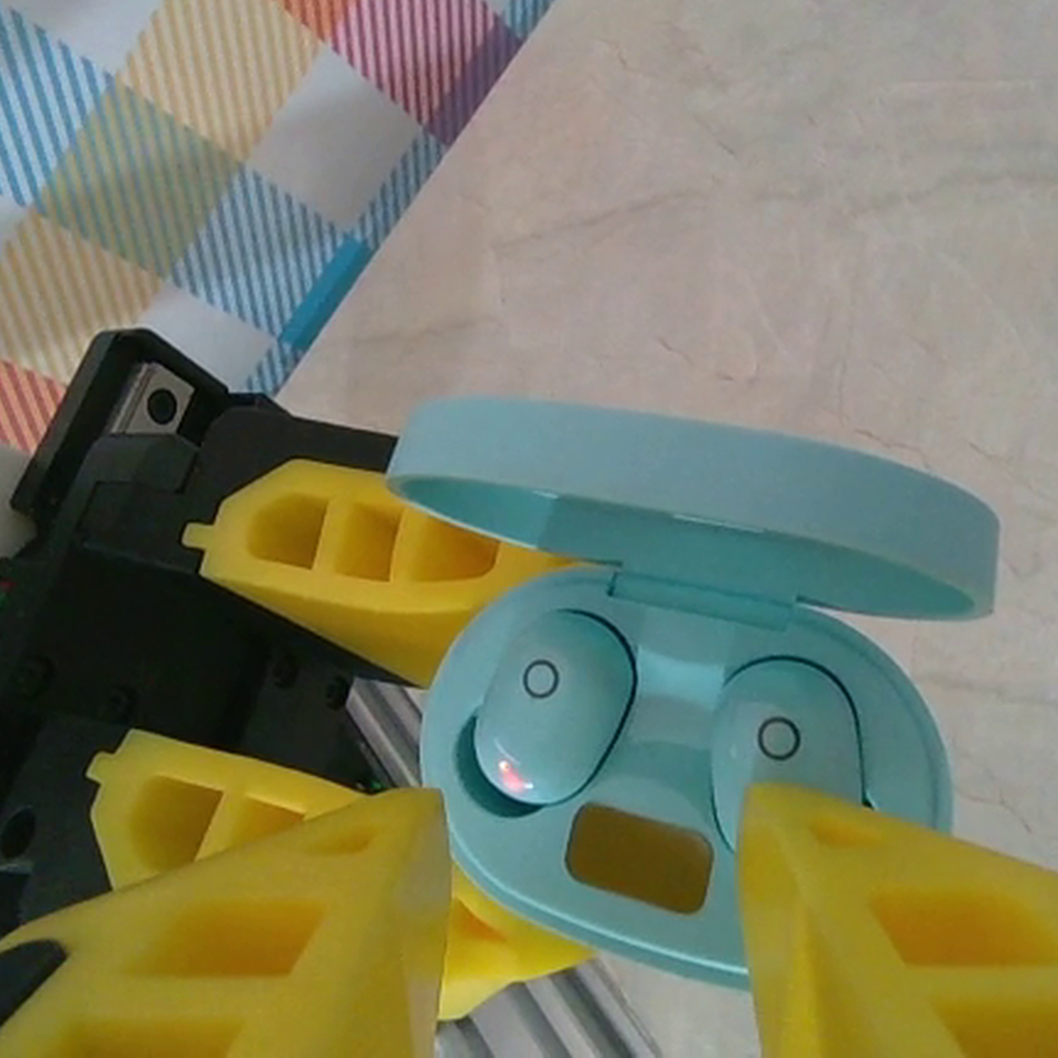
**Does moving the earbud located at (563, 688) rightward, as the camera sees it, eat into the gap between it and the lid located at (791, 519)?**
yes

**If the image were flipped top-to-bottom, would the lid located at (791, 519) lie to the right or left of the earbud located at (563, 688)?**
right

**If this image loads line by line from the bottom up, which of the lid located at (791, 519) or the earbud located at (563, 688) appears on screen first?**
the earbud

